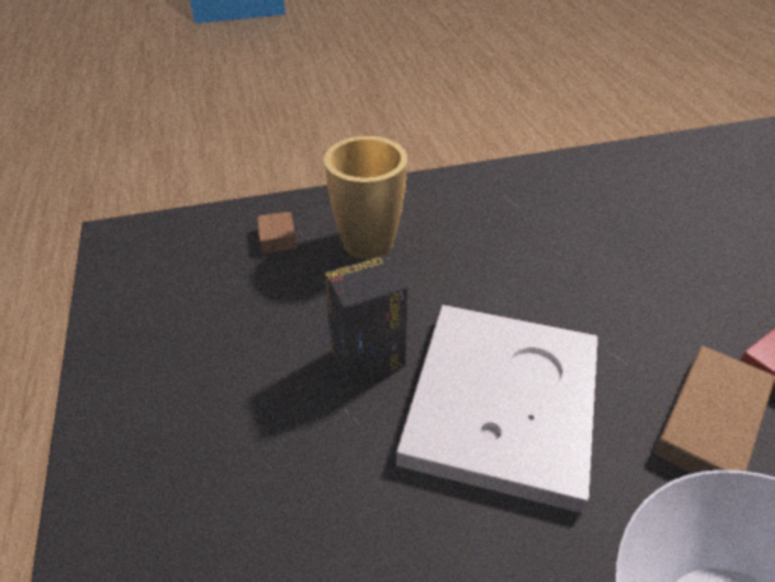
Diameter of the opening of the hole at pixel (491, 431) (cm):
1.2 cm
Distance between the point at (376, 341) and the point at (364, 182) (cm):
11.4 cm
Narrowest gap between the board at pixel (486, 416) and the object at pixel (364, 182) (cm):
7.5 cm
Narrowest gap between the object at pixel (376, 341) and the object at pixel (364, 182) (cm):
6.8 cm
